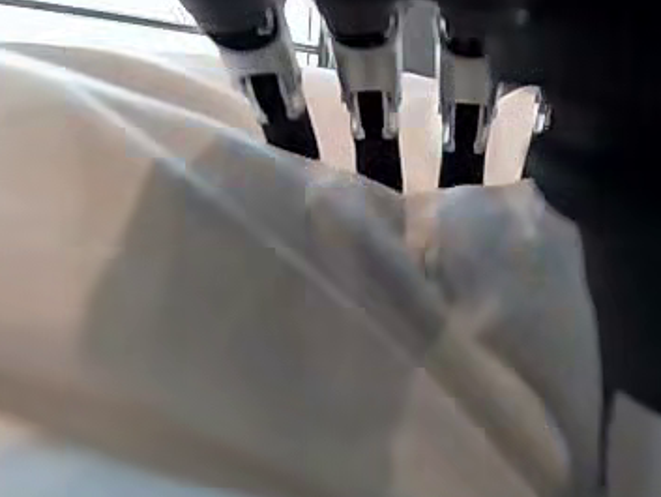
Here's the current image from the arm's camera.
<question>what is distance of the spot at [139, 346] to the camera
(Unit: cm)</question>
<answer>11.2 centimeters.</answer>
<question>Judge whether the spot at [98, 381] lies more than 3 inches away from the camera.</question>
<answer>Yes.</answer>
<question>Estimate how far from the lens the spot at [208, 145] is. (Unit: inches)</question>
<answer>5.5 inches.</answer>
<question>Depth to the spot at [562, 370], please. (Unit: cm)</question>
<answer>9.6 centimeters.</answer>
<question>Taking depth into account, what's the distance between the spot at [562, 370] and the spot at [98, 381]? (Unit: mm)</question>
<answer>81 millimeters.</answer>
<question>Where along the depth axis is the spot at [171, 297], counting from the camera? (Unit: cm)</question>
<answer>11.8 centimeters.</answer>
